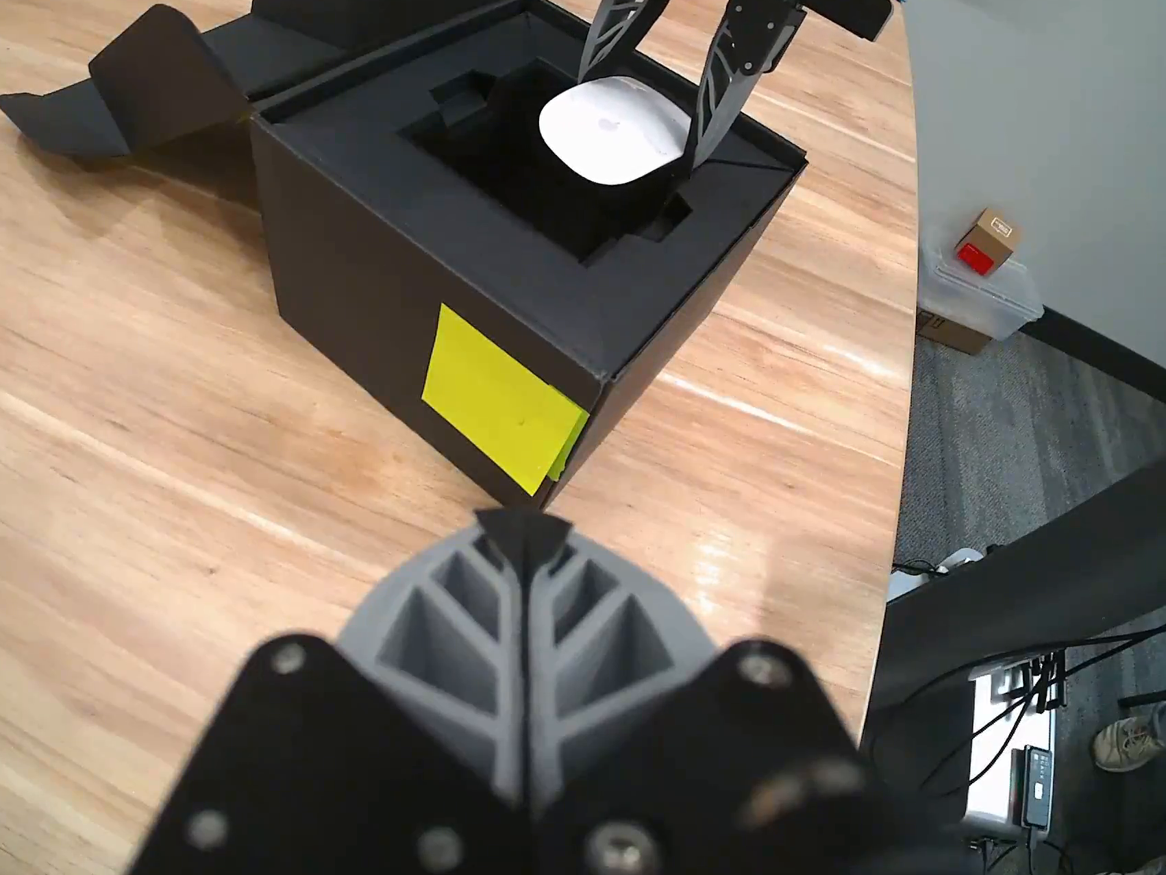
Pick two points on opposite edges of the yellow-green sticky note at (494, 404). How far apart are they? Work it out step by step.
True size ~ 8.3 cm
Endpoints: (431, 357), (565, 458)
Size in pixels = sqrt((565 - 431)**2 + (458 - 357)**2) = 168 px
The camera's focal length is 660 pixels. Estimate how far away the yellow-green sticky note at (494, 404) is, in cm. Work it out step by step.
Distance = focal length * true size / size in pixels = 660 * 8.3 / 168 = 32.6 cm
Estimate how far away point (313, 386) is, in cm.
39.9
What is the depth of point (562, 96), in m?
0.30
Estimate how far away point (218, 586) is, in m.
0.32
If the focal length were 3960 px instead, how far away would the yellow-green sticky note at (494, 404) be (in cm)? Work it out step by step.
Distance = focal length * true size / size in pixels = 3960 * 8.3 / 168 = 195.6 cm
